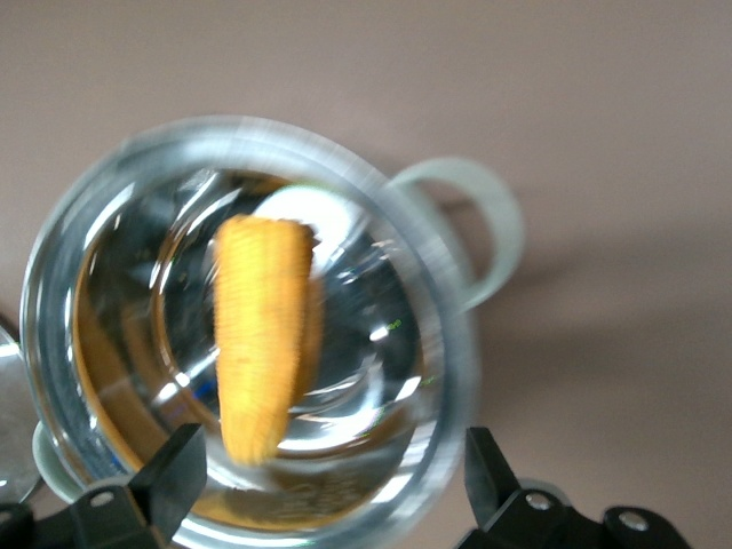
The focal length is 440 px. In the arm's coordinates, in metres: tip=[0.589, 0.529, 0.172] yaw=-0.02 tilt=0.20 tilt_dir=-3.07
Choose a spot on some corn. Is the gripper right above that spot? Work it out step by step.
Corn: at (263, 333)
Going straight down, the gripper lands at: (384, 351)
Gap right in the image ≈ -0.059 m
Gap up in the image ≈ 0.020 m
Image right, in the arm's axes = (cos(yaw), sin(yaw)) = (cos(-0.02), sin(-0.02)) = (1.000, -0.020)
Image up, in the arm's axes = (-sin(yaw), cos(yaw)) = (0.020, 1.000)
Move = gap right · image right + gap up · image up = -0.059 · (1.000, -0.020) + 0.020 · (0.020, 1.000) = (-0.059, 0.021) m
New position = tip + move = (0.589, 0.529) + (-0.059, 0.021) = (0.530, 0.550) m
Length of the move = √((-0.059)² + 0.021²) = 0.063 m
Lined up (within 0.02 m)? 0.063 ≥ 0.02, so no
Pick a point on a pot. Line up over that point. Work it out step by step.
Pot: at (440, 344)
Going straight down, the gripper lands at: (384, 351)
Gap right in the image ≈ 0.035 m
Gap up in the image ≈ 0.020 m
Image right, in the arm's axes = (cos(yaw), sin(yaw)) = (cos(-0.02), sin(-0.02)) = (1.000, -0.020)
Image up, in the arm's axes = (-sin(yaw), cos(yaw)) = (0.020, 1.000)
Move = gap right · image right + gap up · image up = 0.035 · (1.000, -0.020) + 0.020 · (0.020, 1.000) = (0.035, 0.019) m
New position = tip + move = (0.589, 0.529) + (0.035, 0.019) = (0.624, 0.548) m
Length of the move = √(0.035² + 0.019²) = 0.040 m
Lined up to begin with (within 0.02 m)? 0.040 ≥ 0.02, so no
